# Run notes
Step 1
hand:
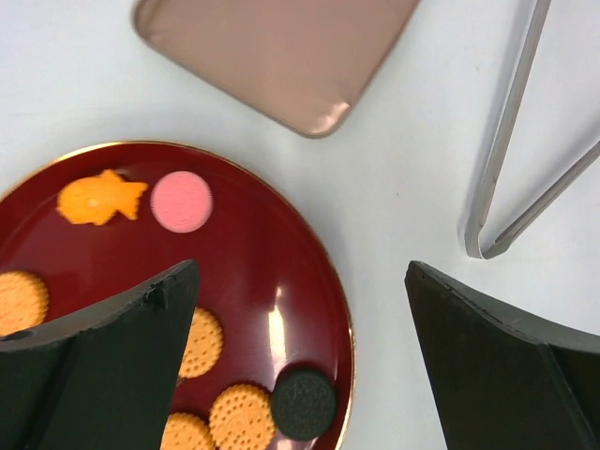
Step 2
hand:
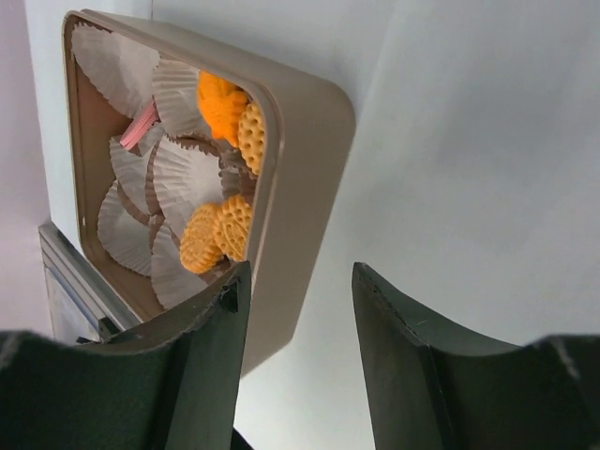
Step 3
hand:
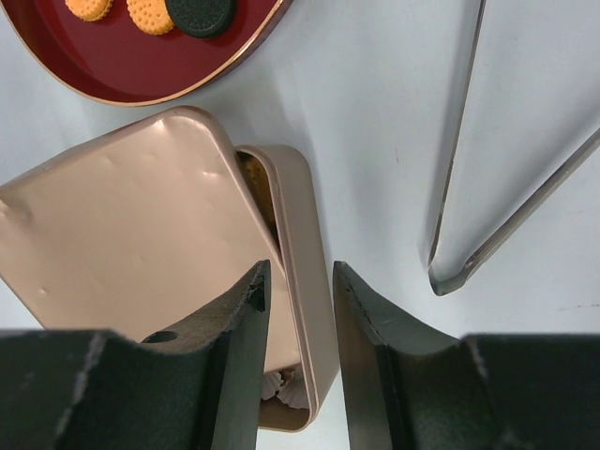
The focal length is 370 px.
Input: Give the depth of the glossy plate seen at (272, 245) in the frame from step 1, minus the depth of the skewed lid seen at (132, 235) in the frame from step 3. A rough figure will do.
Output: 0.05 metres
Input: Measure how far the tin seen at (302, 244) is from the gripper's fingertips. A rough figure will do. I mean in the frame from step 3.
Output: approximately 0.08 metres
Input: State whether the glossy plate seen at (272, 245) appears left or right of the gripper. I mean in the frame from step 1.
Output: left
